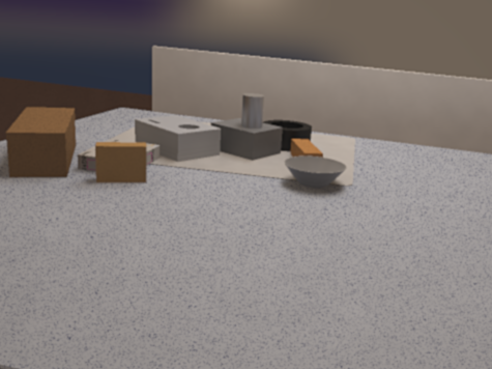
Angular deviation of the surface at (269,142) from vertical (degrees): 0
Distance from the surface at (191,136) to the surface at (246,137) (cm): 11
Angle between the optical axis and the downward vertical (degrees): 72
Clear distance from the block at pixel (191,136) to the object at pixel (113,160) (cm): 12
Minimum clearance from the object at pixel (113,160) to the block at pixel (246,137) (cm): 24
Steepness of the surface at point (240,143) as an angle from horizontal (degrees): 90
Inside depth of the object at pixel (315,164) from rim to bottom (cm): 3
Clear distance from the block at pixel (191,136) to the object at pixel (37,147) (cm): 12
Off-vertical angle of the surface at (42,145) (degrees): 0
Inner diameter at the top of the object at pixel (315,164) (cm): 11
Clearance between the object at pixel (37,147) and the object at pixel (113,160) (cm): 5
